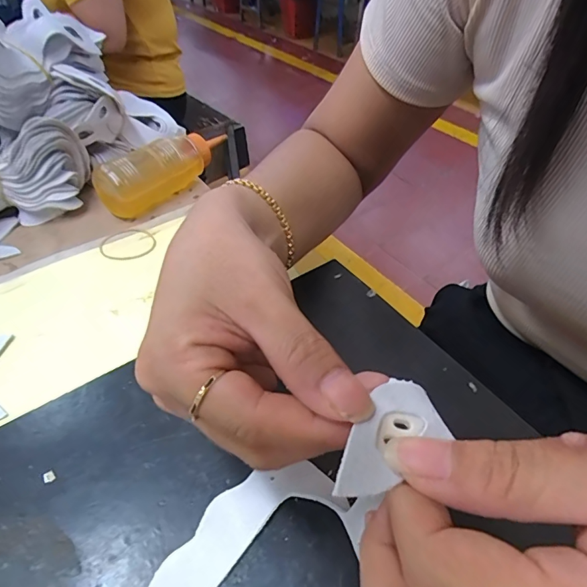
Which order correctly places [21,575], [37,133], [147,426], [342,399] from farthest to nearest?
[37,133]
[147,426]
[21,575]
[342,399]

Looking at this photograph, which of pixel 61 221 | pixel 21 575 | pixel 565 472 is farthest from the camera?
pixel 61 221

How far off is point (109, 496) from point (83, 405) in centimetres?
5.6

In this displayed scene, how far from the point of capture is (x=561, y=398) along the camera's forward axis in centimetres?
29.6

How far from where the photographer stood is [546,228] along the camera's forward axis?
0.724ft

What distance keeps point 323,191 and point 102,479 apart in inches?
8.72

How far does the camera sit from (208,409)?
0.450 ft

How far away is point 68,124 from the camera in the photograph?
0.394 m

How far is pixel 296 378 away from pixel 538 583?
7.6 cm

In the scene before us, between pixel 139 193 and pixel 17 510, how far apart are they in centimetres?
26.8

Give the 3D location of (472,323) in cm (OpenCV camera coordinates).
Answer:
(16.2, 2.8, 38.6)

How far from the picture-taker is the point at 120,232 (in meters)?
0.388

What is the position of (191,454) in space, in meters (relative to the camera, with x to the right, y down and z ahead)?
(-0.052, 0.083, 0.219)

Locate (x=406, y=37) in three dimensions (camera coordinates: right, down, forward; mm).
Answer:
(68, -153, 255)

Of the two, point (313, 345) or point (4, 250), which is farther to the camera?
point (4, 250)

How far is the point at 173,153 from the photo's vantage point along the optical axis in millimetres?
407

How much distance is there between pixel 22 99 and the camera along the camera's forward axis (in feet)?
1.246

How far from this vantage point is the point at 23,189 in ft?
1.228

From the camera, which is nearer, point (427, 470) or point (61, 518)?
point (427, 470)

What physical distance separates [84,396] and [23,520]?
6.5 cm

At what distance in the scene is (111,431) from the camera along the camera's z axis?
230 mm

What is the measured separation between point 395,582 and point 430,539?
0.021 meters

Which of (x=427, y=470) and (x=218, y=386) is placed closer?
(x=427, y=470)
